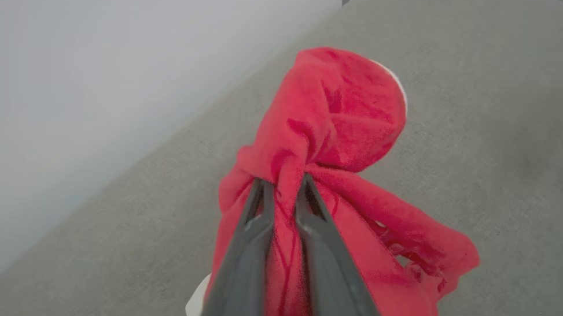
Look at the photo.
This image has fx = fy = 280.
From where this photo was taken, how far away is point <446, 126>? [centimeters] 33.1
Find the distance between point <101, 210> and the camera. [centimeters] 36.3
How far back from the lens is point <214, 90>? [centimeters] 51.9
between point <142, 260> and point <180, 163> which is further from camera point <180, 163>
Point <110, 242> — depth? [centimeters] 33.6
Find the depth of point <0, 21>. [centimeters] 26.7
